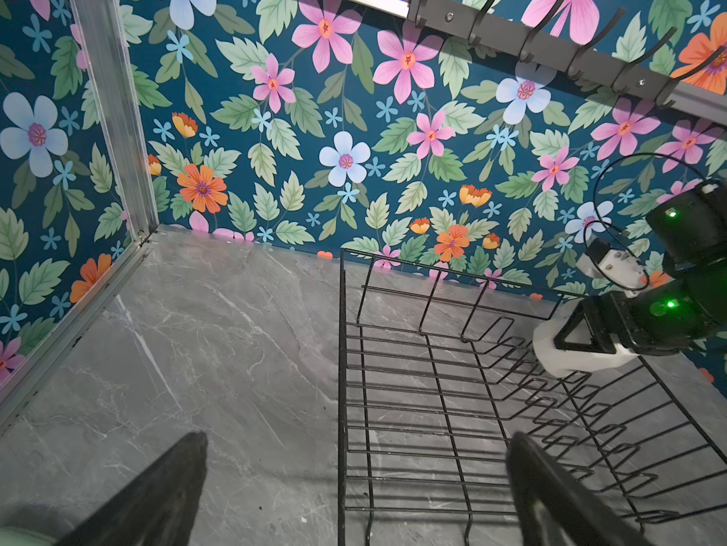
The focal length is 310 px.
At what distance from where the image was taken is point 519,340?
0.579 metres

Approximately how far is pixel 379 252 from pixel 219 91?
1.252ft

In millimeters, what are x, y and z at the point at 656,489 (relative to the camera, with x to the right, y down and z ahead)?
(407, 280, 428)

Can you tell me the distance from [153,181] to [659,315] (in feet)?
2.490

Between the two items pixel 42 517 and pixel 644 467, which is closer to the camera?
pixel 42 517

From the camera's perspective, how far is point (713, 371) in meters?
0.686

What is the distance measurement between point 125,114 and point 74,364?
350mm

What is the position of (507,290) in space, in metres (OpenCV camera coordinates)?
(0.334, 0.040, 0.715)

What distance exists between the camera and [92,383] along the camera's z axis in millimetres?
340

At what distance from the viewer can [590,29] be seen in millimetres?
433

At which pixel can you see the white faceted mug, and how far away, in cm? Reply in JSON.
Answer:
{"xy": [571, 362], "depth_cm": 43.6}

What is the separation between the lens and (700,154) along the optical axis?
545 millimetres

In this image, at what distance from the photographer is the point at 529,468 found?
0.081 meters

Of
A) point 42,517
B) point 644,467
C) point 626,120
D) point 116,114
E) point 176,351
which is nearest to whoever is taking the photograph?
point 42,517

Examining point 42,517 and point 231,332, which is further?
point 231,332

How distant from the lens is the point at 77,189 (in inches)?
17.09

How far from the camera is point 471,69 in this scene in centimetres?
46.1

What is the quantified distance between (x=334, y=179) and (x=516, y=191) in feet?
1.120
